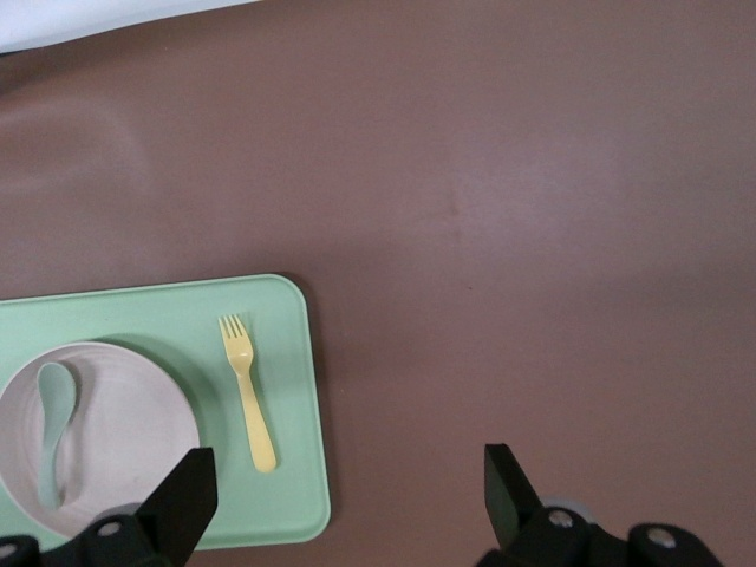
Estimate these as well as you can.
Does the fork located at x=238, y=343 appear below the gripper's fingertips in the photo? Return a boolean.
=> False.
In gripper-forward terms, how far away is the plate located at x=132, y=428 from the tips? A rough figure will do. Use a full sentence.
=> Along the tool axis, the plate located at x=132, y=428 sits beyond the tool tip by 0.27m.
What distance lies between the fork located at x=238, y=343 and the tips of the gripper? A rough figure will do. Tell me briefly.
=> Measured from the fingertips, the fork is 0.30m away.
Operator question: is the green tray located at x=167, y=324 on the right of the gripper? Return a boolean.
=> False
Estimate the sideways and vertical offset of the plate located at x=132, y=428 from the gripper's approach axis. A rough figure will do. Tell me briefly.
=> Go 0.23m left and 0.11m down.
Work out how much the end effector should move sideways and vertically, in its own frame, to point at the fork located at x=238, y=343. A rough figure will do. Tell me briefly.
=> Shift 0.12m left and 0.03m down.
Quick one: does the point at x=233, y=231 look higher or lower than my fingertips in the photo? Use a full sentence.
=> The point at x=233, y=231 is higher in the photo.
